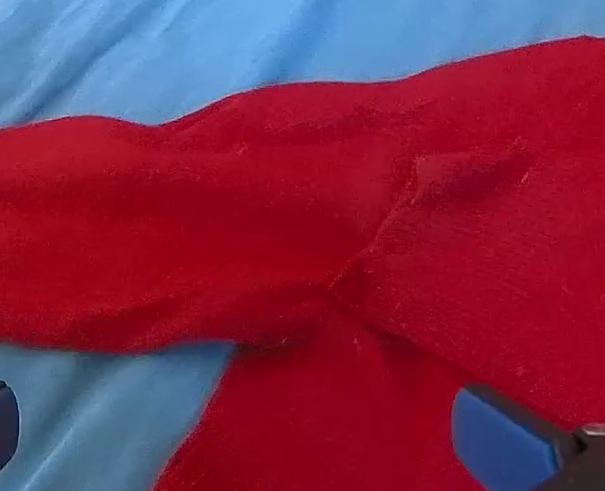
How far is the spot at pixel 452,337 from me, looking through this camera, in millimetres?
202 millimetres.

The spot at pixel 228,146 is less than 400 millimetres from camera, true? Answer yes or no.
Yes.

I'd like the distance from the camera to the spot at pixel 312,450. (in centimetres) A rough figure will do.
19 centimetres.

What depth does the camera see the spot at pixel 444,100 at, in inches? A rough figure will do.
11 inches.

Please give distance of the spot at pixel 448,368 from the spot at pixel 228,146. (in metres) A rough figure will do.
0.15 metres.

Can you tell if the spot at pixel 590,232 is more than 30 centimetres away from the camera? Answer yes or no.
No.

